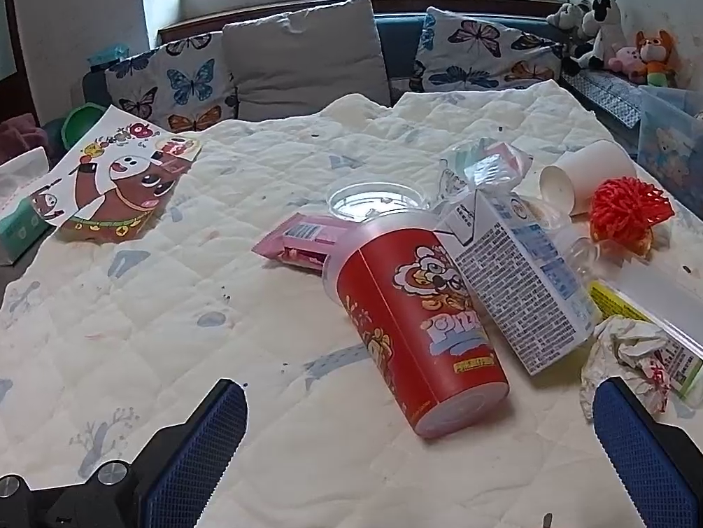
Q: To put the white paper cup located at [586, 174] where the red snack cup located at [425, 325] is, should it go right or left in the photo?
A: left
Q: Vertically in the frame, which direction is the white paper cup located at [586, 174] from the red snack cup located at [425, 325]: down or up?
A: up
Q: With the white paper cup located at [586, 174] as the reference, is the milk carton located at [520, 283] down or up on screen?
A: down
